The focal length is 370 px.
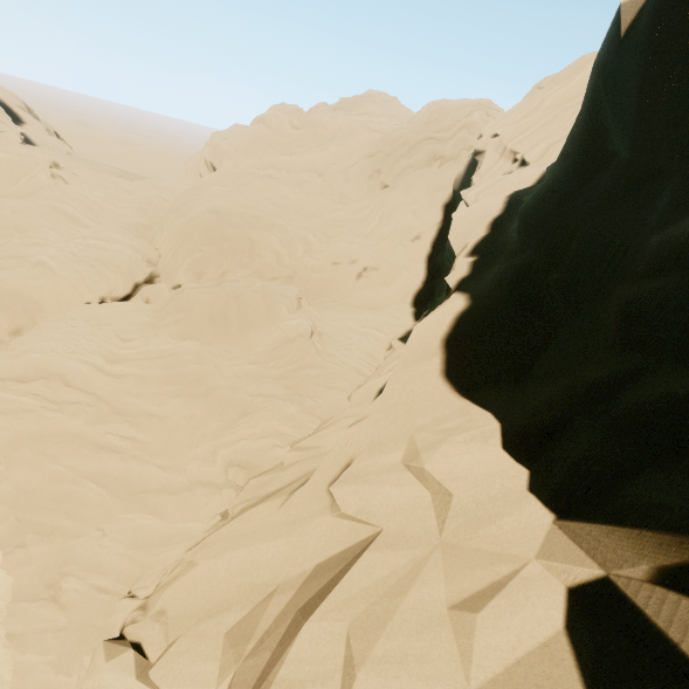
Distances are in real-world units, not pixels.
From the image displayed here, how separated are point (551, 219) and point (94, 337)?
23.2 m

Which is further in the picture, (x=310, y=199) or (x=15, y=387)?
(x=310, y=199)

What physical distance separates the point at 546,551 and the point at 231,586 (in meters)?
4.33

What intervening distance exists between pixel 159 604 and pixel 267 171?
30514 mm

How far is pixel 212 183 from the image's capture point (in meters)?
30.4

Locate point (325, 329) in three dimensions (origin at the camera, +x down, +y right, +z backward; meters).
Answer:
(-0.95, -1.16, -22.70)

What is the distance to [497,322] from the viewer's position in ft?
18.6

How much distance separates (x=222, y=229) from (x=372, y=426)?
24.3 metres

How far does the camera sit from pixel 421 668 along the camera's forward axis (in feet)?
10.3

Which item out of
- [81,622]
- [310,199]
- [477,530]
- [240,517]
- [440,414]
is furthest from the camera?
[310,199]

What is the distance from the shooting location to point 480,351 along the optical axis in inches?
223

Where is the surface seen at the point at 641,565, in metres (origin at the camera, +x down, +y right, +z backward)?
(1.57, 2.11, -2.76)

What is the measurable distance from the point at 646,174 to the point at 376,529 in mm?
5092

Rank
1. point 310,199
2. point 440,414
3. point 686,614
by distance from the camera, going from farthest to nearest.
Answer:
point 310,199 > point 440,414 > point 686,614

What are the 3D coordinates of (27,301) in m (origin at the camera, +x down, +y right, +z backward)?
(-2.67, -19.45, -22.42)

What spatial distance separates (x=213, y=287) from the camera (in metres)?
21.6

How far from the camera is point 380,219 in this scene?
27.9 meters

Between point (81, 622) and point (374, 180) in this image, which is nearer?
point (81, 622)

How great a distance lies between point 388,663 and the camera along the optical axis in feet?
10.6

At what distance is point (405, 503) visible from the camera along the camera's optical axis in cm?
472

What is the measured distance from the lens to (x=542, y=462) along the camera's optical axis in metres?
4.14

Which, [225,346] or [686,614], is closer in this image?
[686,614]

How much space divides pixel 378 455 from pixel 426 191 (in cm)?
2543
